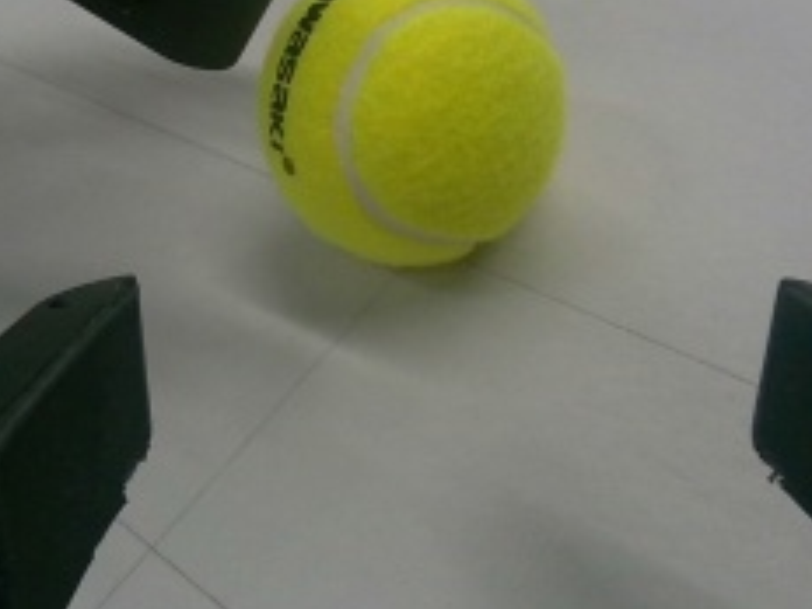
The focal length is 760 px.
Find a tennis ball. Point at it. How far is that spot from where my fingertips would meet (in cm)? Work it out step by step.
Where the fingertips would meet: at (440, 323), depth: about 11.2 cm
Tennis ball: at (411, 89), depth: about 13.8 cm
Forward = object depth - fingertip depth = 13.8 - 11.2 = 2.6 cm
Right of the fingertips: about -0.3 cm
Down from the fingertips: about -4.1 cm
Straight-line distance = sqrt(forward^2 + right^2 + down^2) = sqrt(2.6^2 + (-0.3)^2 + (-4.1)^2) = 4.9 cm
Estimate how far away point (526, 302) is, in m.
0.173
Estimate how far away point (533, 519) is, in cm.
14.0
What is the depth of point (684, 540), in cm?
13.4
